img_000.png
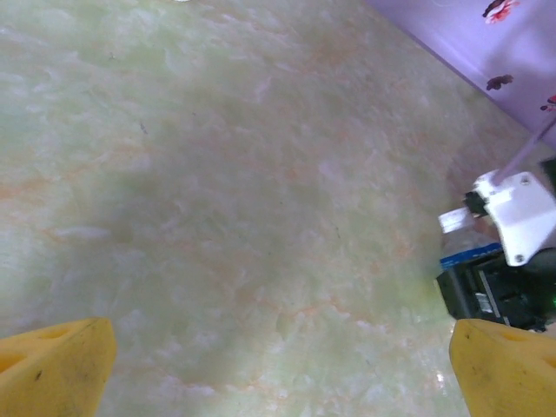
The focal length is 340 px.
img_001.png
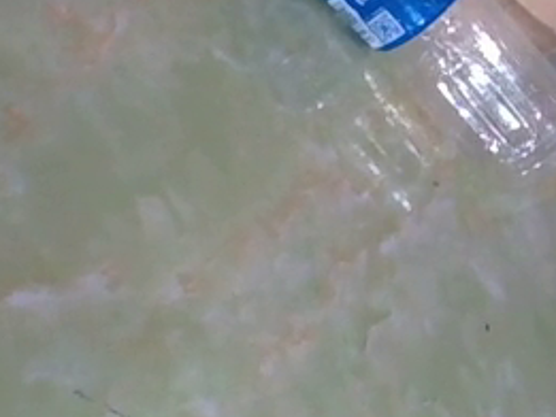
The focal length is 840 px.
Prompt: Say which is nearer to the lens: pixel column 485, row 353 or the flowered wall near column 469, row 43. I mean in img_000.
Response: pixel column 485, row 353

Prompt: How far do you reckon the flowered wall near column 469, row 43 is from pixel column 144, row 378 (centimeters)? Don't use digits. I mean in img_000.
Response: sixty-four centimetres

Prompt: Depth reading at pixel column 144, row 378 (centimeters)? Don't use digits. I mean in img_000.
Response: twenty centimetres

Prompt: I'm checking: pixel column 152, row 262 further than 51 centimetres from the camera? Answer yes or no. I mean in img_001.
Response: no

